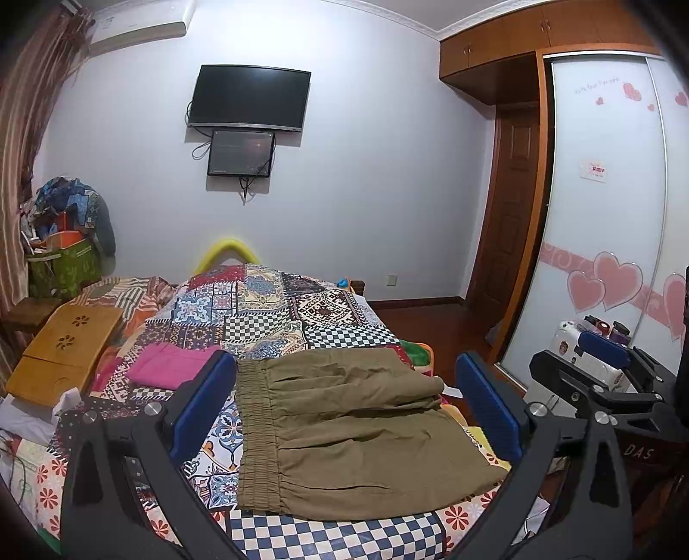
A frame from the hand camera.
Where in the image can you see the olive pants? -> [344, 435]
